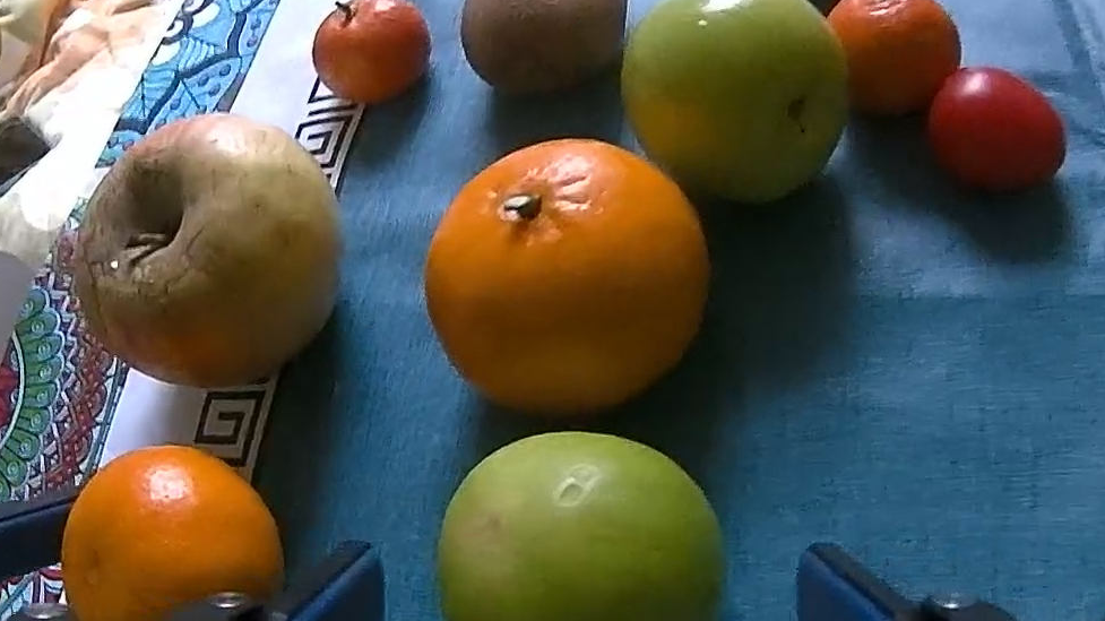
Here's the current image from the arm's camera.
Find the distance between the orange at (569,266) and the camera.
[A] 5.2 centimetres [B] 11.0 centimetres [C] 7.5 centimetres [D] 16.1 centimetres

[D] 16.1 centimetres

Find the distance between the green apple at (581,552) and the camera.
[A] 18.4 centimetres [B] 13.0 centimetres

[B] 13.0 centimetres

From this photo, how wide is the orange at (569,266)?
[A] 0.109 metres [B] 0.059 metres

[B] 0.059 metres

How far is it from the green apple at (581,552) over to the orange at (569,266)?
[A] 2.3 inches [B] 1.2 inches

[A] 2.3 inches

